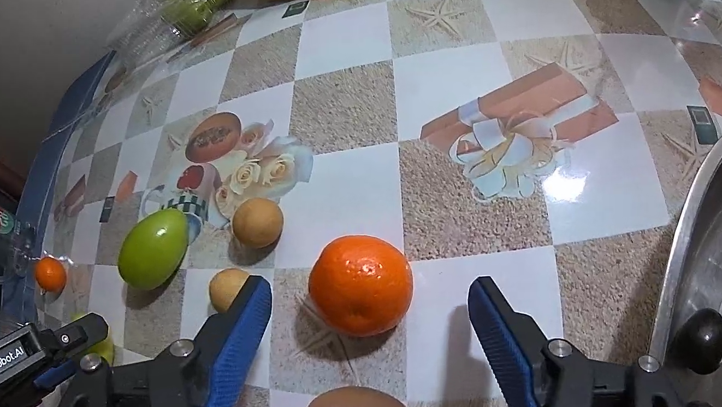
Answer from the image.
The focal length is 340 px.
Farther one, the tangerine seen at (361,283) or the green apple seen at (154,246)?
green apple
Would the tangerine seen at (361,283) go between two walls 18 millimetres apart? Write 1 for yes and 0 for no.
0
